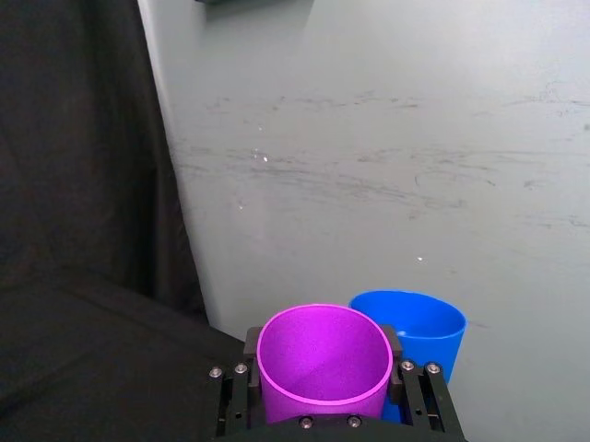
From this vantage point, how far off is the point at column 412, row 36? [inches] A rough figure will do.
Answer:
19 inches
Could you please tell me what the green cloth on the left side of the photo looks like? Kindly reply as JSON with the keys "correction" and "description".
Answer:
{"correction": "The cloth on the left is black, not green.", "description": "It is dark fabric with soft folds."}
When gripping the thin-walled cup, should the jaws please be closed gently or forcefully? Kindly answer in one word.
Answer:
Gently
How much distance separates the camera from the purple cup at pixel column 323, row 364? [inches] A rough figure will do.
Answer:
7 inches
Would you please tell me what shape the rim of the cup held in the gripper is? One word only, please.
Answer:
Round
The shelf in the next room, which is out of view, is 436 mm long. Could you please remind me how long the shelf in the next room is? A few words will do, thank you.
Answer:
It is 436 mm long.
